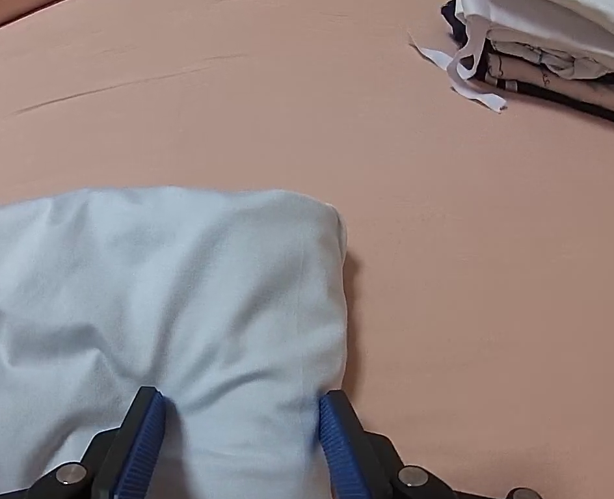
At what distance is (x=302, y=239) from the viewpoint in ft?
0.41

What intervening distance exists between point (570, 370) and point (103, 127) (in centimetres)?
28.2

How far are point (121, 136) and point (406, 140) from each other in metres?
0.16

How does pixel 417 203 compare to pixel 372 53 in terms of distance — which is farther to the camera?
pixel 372 53

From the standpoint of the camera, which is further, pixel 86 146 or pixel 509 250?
pixel 86 146

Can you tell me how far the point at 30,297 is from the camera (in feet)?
0.36

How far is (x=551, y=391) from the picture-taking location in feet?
0.39

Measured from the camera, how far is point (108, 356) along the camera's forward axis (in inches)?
4.15

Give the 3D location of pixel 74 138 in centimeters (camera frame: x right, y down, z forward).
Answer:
(-14.9, -7.9, 22.7)

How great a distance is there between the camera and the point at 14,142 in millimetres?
241

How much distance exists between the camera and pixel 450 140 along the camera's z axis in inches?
7.76

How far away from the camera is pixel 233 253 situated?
117 millimetres

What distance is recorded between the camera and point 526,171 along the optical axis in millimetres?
184

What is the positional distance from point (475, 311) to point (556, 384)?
1.67 inches

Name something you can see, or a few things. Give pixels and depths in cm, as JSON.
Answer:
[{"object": "light blue garment", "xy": [122, 296], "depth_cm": 11.2}, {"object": "pink bed", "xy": [239, 69], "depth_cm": 25.4}]

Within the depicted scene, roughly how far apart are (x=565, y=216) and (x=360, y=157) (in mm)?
106

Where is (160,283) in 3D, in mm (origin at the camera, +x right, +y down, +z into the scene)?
(-43, 10, 113)

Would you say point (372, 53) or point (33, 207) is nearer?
point (33, 207)
